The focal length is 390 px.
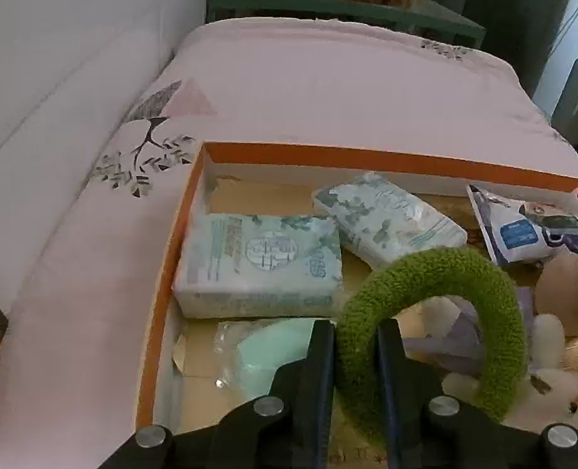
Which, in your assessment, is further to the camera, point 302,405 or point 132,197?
point 132,197

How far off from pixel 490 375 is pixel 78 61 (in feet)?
1.09

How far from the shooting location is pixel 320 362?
3.80 inches

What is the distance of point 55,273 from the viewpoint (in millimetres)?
195

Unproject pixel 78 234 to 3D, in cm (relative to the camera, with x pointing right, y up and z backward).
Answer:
(-13.4, 0.0, -21.8)

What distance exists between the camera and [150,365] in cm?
13.4

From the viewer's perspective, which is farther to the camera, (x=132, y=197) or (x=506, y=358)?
(x=132, y=197)

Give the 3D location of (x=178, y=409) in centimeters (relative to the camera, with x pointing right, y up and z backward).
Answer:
(-4.9, -7.2, -14.5)

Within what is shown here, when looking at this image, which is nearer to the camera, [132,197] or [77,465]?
[77,465]

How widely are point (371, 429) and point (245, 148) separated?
180 mm

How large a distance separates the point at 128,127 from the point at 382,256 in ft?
0.85

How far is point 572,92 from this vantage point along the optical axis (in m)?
1.30

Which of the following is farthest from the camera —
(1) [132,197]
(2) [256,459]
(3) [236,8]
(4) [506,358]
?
(3) [236,8]

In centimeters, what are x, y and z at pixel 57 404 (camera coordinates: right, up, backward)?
(-11.1, -7.6, -14.2)

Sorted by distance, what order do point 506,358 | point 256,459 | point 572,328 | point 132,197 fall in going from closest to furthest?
point 256,459, point 506,358, point 572,328, point 132,197

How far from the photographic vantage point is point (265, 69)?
1.386ft

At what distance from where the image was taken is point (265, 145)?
0.773 ft

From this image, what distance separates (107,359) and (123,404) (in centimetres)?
2.5

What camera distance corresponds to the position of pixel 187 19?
64.6 centimetres

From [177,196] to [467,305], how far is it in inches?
7.31

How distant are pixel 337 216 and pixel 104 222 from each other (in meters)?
0.15

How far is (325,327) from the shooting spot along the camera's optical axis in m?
0.12

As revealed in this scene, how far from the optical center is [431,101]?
1.319ft
